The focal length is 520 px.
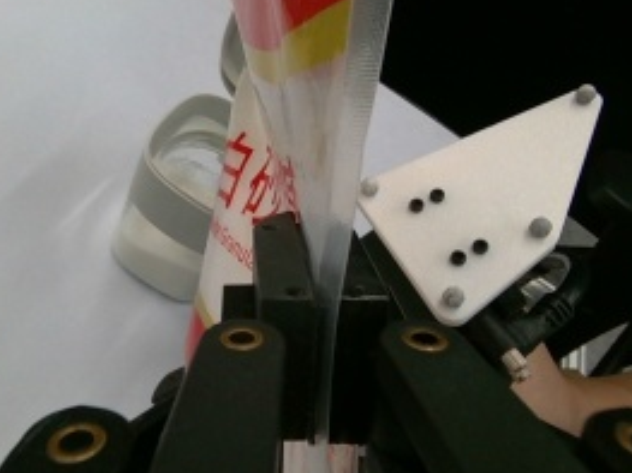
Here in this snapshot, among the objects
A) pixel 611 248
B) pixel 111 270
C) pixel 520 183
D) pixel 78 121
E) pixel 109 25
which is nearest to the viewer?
pixel 520 183

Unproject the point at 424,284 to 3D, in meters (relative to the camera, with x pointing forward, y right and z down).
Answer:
(0.151, 0.030, 0.014)

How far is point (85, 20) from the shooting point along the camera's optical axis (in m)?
0.405

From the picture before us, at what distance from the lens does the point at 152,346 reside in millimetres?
303

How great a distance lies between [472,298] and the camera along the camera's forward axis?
146 mm

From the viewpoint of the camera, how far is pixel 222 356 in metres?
0.069

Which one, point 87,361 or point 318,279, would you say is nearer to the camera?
point 318,279

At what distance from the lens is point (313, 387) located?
86mm

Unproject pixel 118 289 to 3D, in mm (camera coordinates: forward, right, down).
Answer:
(310, -122, 33)

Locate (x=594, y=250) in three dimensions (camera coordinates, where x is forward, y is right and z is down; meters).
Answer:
(0.536, 0.264, 0.014)

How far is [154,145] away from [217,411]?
220 mm

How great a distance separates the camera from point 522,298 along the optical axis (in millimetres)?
165

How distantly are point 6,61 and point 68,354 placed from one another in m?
0.224

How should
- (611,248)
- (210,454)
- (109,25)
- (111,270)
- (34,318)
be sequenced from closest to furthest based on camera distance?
1. (210,454)
2. (34,318)
3. (111,270)
4. (109,25)
5. (611,248)

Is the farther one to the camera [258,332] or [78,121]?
[78,121]

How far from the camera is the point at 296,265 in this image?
3.65 inches

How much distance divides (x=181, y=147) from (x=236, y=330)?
23.0 centimetres

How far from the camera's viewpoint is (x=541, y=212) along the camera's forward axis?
155 millimetres

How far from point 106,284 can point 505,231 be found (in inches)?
9.47

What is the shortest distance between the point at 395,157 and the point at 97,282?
0.963 ft

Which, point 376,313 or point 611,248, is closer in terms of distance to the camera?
point 376,313

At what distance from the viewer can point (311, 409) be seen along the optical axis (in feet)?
0.283

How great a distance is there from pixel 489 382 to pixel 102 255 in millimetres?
294
